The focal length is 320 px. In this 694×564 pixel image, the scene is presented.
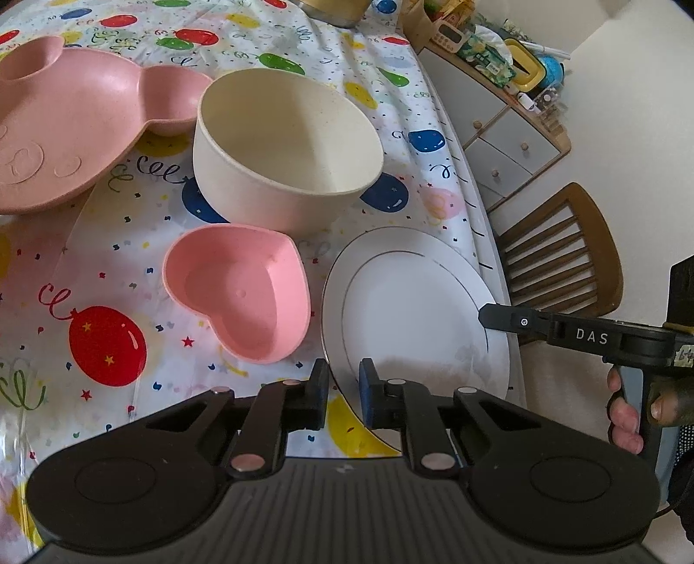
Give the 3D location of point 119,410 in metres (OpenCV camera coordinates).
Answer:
(-0.105, 0.056, 0.117)

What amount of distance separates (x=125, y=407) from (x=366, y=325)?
14.2 centimetres

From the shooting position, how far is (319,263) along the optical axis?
0.671ft

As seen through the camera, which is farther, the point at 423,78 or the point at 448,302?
the point at 423,78

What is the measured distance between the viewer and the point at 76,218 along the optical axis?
5.31 inches

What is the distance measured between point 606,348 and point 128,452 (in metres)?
0.210

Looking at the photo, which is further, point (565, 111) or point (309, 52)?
point (565, 111)

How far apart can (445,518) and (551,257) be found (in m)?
1.020

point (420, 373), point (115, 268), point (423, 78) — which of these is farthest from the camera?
point (423, 78)

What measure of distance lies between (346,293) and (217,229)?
0.271ft

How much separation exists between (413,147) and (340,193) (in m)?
0.215

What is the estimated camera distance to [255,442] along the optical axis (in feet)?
0.217

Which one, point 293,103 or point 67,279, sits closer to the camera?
point 67,279

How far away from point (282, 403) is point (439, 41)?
2.638ft

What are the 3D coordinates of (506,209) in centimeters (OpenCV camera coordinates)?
(59.1, -29.1, 105.3)

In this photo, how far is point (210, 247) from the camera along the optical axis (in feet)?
0.523

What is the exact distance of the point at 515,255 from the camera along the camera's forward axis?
0.951 m

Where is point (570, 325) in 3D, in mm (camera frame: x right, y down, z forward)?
(134, 21, 157)

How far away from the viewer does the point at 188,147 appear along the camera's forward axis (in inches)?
7.55

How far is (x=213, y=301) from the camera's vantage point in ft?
0.523

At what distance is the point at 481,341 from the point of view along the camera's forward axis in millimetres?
231

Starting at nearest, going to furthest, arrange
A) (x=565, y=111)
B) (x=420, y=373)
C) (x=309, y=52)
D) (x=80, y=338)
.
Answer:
1. (x=80, y=338)
2. (x=420, y=373)
3. (x=309, y=52)
4. (x=565, y=111)

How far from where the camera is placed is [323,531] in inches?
1.65
